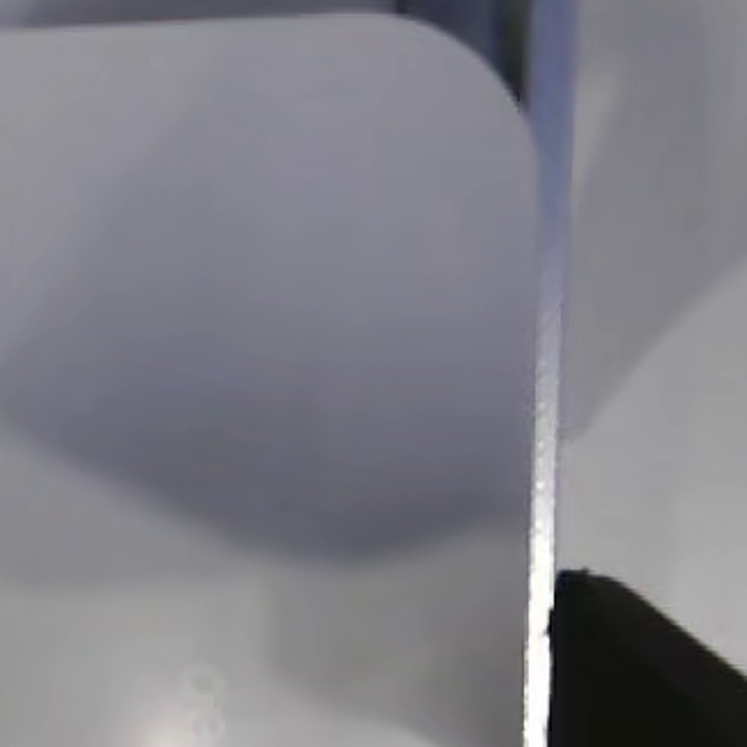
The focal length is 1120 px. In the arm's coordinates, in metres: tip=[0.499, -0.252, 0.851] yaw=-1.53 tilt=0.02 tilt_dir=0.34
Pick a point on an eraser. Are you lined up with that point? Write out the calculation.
Eraser: pixel (191, 433)
Going straight down, the gripper lands at: (219, 649)
Gap right in the picture ≈ -0.003 m
Gap up in the picture ≈ 0.028 m
Picture right, in the arm's axes = (cos(yaw), sin(yaw)) = (cos(-1.53), sin(-1.53)) = (0.041, -0.999)
Picture up, in the arm's axes = (-sin(yaw), cos(yaw)) = (0.999, 0.041)
Move = gap right × picture right + gap up × picture up = -0.003 × (0.041, -0.999) + 0.028 × (0.999, 0.041) = (0.028, 0.004) m
New position = tip + move = (0.499, -0.252) + (0.028, 0.004) = (0.527, -0.248) m
Distance to move = √(0.028² + 0.004²) = 0.028 m
Lined up (within 0.02 m)? 0.028 ≥ 0.02, so no
